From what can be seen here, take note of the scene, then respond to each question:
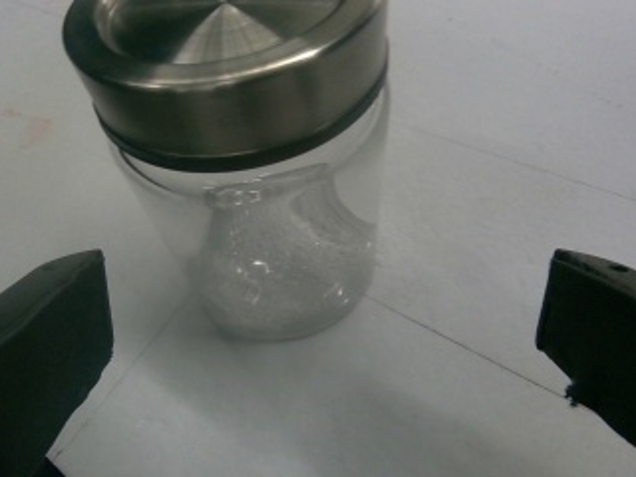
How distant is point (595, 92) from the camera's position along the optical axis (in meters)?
0.221

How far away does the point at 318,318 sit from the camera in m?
0.163

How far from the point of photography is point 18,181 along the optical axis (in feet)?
0.712

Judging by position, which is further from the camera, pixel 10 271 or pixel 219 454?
pixel 10 271

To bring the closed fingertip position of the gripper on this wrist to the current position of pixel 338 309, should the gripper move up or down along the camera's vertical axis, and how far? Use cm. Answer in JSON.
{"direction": "down", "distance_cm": 2.0}

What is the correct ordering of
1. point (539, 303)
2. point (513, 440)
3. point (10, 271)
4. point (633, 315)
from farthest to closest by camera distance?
point (10, 271) > point (539, 303) > point (513, 440) > point (633, 315)

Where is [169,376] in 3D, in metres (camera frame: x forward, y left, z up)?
(0.154, 0.054, -0.051)

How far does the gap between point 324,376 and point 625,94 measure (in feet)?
0.650

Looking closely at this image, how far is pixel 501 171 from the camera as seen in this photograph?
197 millimetres

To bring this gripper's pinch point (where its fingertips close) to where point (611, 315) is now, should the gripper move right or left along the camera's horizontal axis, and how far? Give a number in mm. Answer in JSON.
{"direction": "right", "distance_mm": 49}

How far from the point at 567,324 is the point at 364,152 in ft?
0.460

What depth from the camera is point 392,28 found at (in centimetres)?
26.8

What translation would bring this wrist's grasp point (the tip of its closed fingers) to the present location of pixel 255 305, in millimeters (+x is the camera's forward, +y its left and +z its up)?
(56, 24, -20)

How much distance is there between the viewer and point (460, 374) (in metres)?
0.149

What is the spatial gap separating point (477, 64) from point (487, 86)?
0.064 ft

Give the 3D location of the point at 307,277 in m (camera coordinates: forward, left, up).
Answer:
(0.174, 0.005, -0.016)

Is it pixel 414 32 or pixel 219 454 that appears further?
pixel 414 32

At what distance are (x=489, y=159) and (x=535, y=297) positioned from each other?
6.9cm

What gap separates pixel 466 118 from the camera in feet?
0.714

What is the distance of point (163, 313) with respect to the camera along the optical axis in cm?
16.9

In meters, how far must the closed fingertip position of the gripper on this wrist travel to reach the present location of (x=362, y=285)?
0.061

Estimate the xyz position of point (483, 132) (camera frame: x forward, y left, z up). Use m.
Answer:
(0.211, -0.078, 0.051)

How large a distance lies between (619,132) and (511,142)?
0.153 feet

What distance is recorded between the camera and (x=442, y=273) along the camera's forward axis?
0.171 meters

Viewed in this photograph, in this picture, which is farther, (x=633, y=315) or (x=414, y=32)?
(x=414, y=32)

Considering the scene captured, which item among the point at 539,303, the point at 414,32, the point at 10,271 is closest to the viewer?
the point at 539,303

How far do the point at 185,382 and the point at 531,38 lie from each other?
0.830ft
